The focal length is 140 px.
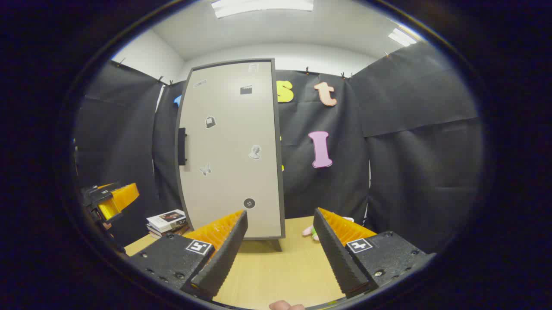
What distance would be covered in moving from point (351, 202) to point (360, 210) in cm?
16.7

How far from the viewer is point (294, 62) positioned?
1263 mm

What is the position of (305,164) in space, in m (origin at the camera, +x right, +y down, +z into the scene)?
(0.231, 0.054, 1.087)

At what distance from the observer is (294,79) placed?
109.9cm

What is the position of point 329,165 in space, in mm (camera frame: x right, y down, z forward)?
(423, 70, 1065)

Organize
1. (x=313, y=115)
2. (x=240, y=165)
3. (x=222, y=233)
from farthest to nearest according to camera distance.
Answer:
(x=313, y=115), (x=240, y=165), (x=222, y=233)

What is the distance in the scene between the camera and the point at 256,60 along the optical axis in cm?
44.8

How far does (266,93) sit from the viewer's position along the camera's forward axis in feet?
1.473

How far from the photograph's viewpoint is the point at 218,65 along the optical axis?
0.440m

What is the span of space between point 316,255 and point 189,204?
0.603 metres

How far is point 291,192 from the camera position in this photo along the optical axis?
3.550ft

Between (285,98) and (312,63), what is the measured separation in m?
0.815

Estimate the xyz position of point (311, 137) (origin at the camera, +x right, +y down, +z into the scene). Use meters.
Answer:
(0.276, -0.188, 1.071)

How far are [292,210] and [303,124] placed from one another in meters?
0.820

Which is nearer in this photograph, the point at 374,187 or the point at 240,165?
the point at 240,165

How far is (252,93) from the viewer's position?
0.447m

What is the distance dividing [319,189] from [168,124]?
1508 mm

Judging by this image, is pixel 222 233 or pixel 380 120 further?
pixel 380 120

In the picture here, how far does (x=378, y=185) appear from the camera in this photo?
0.908 metres

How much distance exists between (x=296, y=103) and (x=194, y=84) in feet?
2.819

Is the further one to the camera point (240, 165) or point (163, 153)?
point (163, 153)

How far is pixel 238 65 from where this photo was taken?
446mm

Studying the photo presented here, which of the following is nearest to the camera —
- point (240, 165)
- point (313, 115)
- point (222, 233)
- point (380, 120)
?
point (222, 233)
